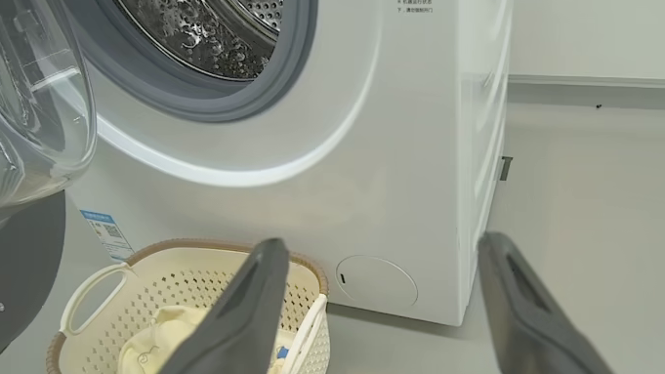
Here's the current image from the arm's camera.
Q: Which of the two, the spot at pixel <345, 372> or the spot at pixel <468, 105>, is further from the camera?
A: the spot at pixel <345, 372>
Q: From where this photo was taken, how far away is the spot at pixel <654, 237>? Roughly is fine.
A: about 701 millimetres
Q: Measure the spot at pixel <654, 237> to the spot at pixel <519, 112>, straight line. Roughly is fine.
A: about 437 millimetres
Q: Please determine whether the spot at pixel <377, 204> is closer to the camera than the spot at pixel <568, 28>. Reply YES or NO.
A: YES
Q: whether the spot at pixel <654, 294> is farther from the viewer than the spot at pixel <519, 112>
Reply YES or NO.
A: NO
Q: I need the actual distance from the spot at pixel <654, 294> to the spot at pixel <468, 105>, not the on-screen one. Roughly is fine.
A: about 422 millimetres
